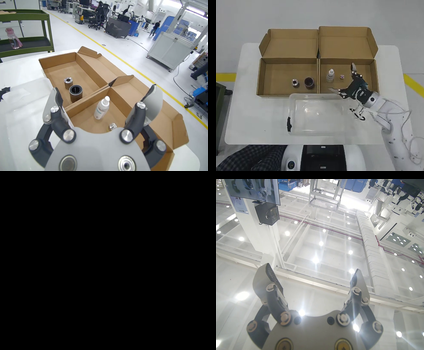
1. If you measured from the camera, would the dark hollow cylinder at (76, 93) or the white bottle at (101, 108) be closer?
the white bottle
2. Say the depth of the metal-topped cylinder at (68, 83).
13 in
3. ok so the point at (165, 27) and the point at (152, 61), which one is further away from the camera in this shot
the point at (165, 27)
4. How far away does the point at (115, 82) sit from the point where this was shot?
14 in
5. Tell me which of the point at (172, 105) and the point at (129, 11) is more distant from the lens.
the point at (129, 11)
